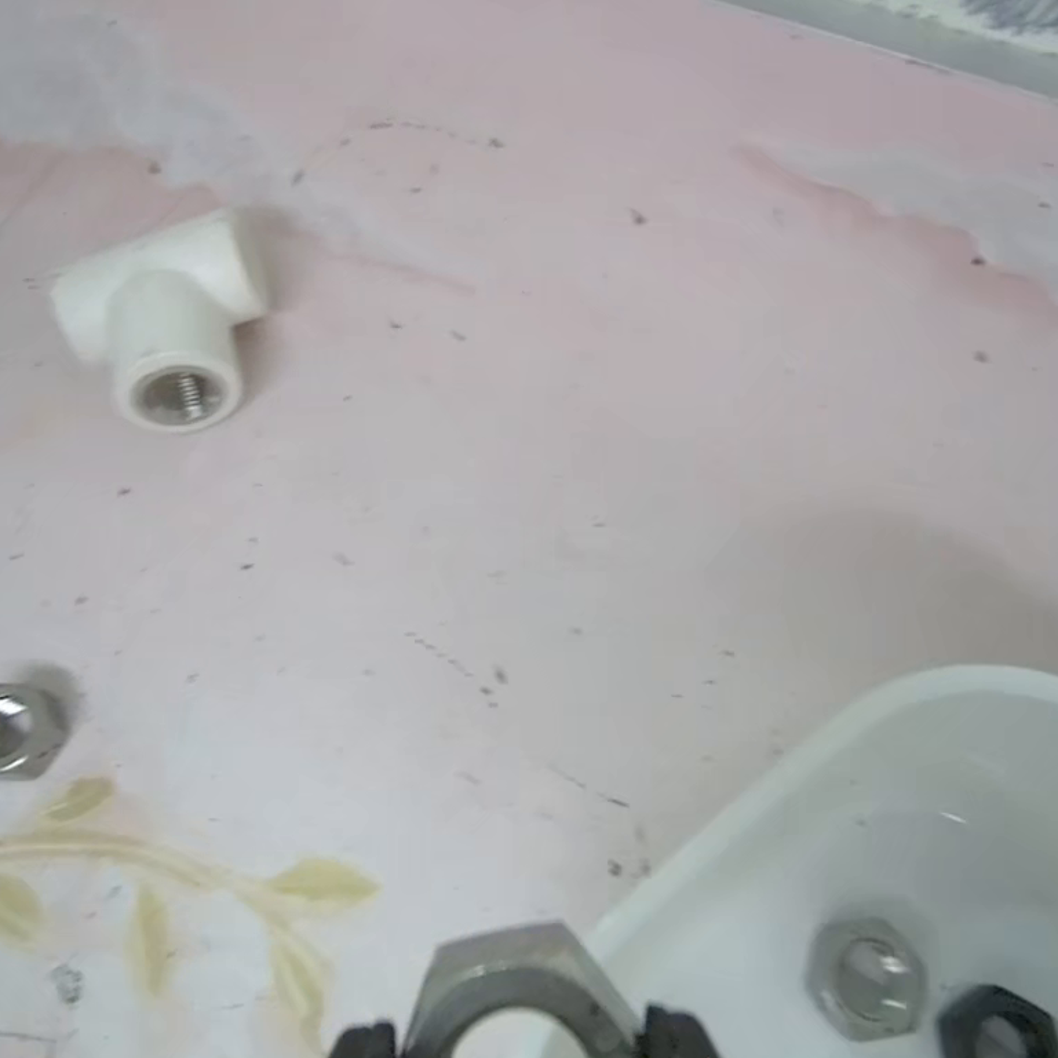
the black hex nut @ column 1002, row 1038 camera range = 22.0 centimeters
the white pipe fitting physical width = 6.2 centimeters
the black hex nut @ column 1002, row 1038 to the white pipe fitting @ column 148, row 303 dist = 30.5 centimeters
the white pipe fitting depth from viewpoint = 29.7 centimeters
